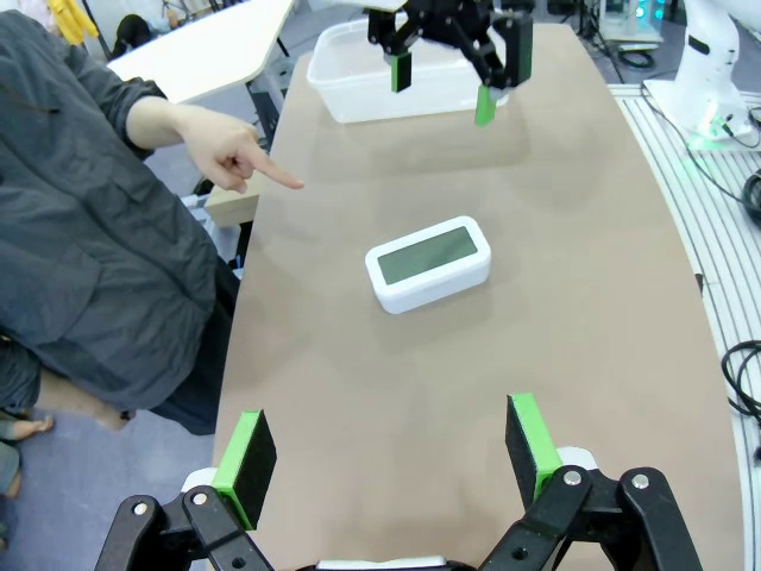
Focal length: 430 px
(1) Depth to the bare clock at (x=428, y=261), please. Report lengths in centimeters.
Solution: 47.7 cm
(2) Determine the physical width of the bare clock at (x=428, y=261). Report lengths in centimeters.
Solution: 8.2 cm
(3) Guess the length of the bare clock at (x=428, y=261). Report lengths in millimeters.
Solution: 135 mm
